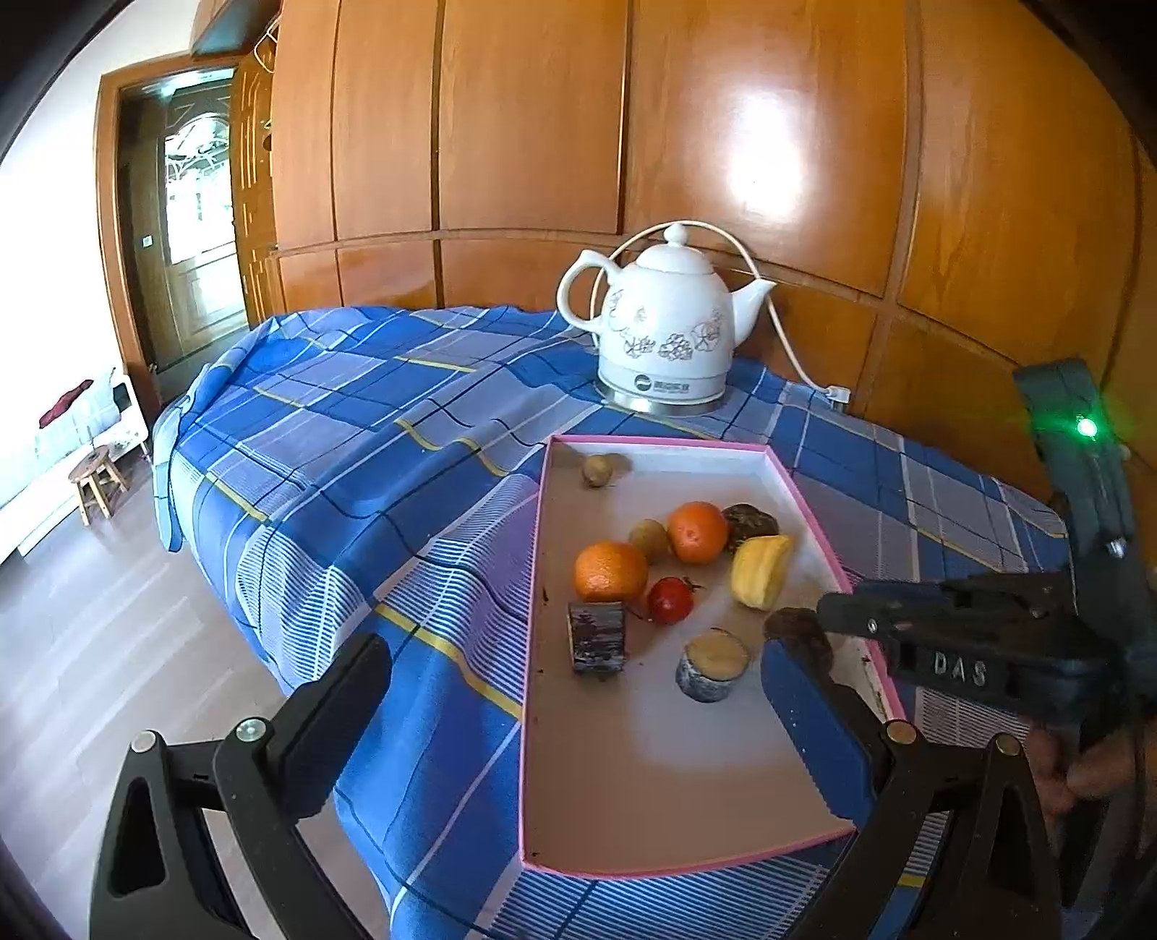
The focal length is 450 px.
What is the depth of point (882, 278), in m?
0.408
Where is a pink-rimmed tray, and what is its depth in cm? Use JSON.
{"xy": [641, 782], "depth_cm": 17.4}
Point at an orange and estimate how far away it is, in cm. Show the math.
Position in the image: (608, 569)
Edges: (574, 571), (647, 571)
Apparent size = 647 − 574 = 73 px
Actual size ≈ 4.0 cm
Depth = focal length × actual size / apparent size = 450 × 4.0 / 73 = 24.7 cm
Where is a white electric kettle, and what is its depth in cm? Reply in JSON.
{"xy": [669, 327], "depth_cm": 40.1}
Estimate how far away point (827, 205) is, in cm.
39.4
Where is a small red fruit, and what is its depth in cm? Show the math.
Position in the image: (672, 595)
Edges: (670, 576), (670, 624)
Apparent size = 624 − 576 = 48 px
Actual size ≈ 2.7 cm
Depth = focal length × actual size / apparent size = 450 × 2.7 / 48 = 25.3 cm
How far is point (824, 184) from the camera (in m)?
0.379
